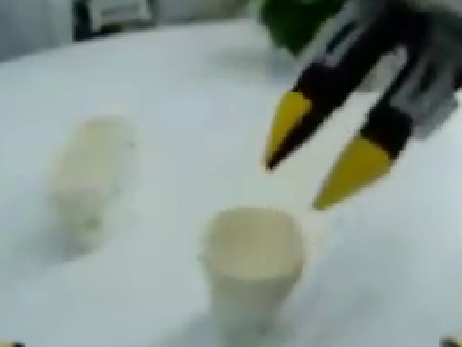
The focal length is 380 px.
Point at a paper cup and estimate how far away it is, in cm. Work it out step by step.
Position in the image: (253, 245)
Edge pixels: (207, 277), (298, 277)
Size in the image = 298 - 207 = 91 px
Physical size ≈ 5.9 cm
Depth = focal length * physical size / size in the image = 380 * 5.9 / 91 = 24.6 cm
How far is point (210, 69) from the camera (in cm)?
86.6
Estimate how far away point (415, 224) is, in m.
0.43
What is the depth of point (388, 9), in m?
0.19
